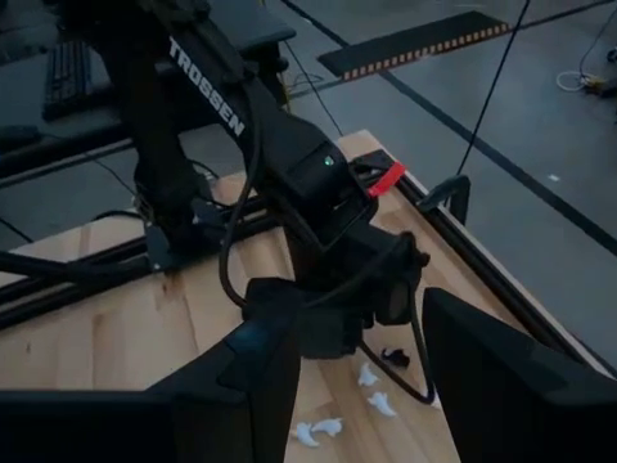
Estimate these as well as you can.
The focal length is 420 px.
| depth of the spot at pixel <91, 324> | 61.4 cm |
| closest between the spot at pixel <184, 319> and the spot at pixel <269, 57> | the spot at pixel <184, 319> |
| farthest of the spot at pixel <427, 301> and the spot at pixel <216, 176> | the spot at pixel <216, 176> |
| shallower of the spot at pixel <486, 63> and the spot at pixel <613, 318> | the spot at pixel <613, 318> |
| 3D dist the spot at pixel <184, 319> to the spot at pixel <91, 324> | 14.0 cm |
